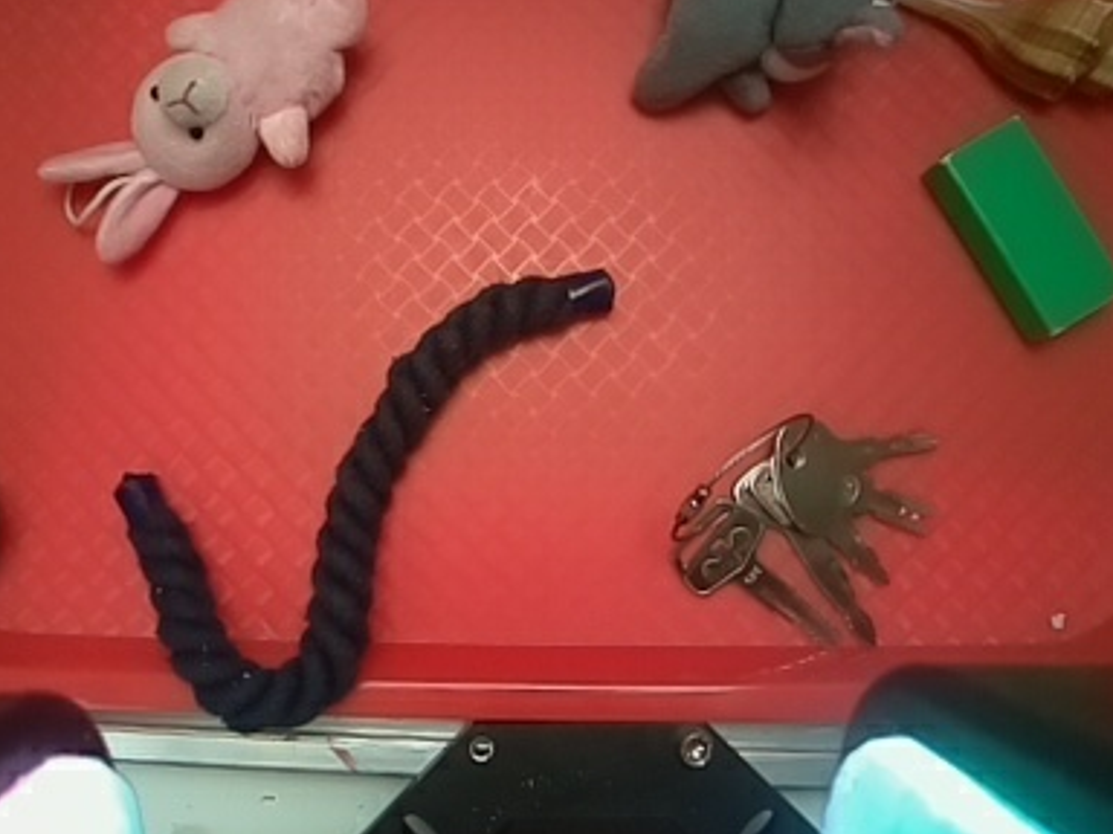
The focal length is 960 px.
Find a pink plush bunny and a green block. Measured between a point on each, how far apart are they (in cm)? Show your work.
Pink plush bunny: at (253, 68), depth ≈ 27.2 cm
Green block: at (1001, 195), depth ≈ 27.7 cm
Offset in the image plane ≈ 22.3 cm
Depth offset = 27.7 − 27.2 = 0.5 cm
Distance = √(offset in the image plane² + depth offset²) = √(22.3² + 0.5²) = 22.3 cm
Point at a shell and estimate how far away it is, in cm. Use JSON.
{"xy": [1053, 44], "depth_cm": 27.6}
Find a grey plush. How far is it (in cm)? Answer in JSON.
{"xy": [757, 21], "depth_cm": 26.7}
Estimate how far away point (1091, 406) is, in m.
0.284
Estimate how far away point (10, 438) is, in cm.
29.4
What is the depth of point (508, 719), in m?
0.272
